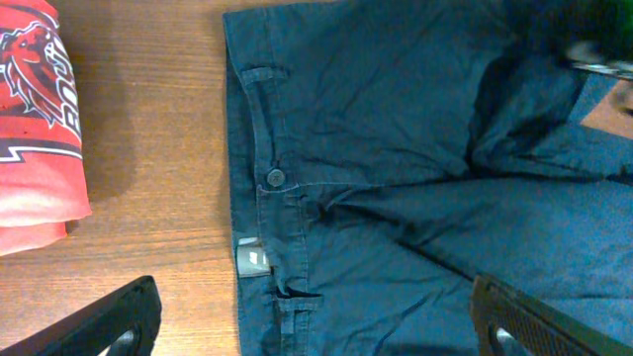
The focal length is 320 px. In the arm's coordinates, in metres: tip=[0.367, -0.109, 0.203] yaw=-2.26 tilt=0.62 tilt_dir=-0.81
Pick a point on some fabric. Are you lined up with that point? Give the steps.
Fabric: pixel (425, 176)
Spot straight below the gripper: (296, 251)
Offset right in the image ≈ 0.129 m
Offset up in the image ≈ 0.074 m
Image right, in the arm's axes = (cos(yaw), sin(yaw)) = (cos(-2.26), sin(-2.26)) = (-0.636, -0.772)
Image up, in the arm's axes = (-sin(yaw), cos(yaw)) = (0.772, -0.636)
Move = offset right · image right + offset up · image up = 0.129 · (-0.636, -0.772) + 0.074 · (0.772, -0.636) = (-0.025, -0.147) m
Goal = tip + move = (0.367, -0.109) + (-0.025, -0.147) = (0.342, -0.256) m
Distance to move = √((-0.025)² + (-0.147)²) = 0.149 m
Lined up (within 0.02 m)? 0.149 ≥ 0.02, so no
